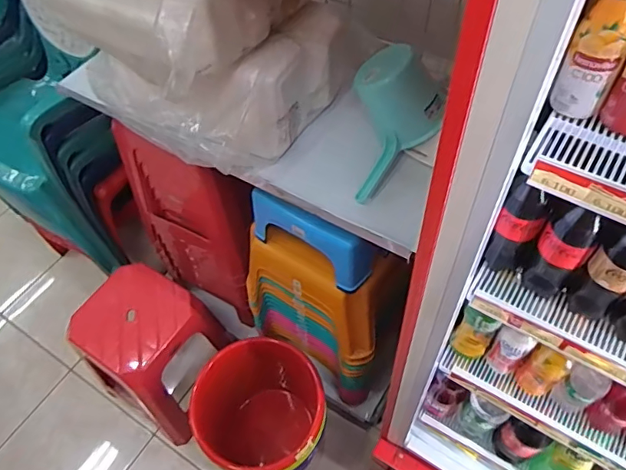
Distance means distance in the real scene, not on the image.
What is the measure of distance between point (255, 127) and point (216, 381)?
2.384 feet

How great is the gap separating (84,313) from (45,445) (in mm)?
558

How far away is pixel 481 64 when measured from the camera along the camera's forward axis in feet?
1.12

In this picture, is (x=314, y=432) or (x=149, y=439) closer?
(x=314, y=432)

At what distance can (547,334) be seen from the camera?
655 mm

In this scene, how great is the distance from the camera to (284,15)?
81.8 centimetres

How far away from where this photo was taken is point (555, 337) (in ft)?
2.14

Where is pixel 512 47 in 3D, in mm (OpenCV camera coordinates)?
(129, -120, 321)

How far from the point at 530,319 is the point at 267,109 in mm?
500

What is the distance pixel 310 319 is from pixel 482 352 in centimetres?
47.0

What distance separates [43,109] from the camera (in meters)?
1.12

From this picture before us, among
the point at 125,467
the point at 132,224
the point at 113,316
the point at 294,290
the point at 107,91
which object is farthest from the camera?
the point at 132,224

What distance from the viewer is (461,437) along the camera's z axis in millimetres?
1110

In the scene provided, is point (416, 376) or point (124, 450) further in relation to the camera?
point (124, 450)

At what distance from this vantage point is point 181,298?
4.333 feet

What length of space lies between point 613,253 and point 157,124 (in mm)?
759

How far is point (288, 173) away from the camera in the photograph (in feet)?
2.96

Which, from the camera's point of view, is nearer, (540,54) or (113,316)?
(540,54)

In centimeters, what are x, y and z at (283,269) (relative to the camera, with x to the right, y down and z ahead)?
(-6.9, 7.9, 116.1)

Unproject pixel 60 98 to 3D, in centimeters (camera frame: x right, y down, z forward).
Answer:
(-56.7, -30.6, 112.3)

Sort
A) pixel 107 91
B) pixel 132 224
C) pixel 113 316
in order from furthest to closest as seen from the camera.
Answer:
pixel 132 224 > pixel 113 316 > pixel 107 91

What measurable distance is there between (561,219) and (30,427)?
1665 mm

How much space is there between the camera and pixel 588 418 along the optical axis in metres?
0.81
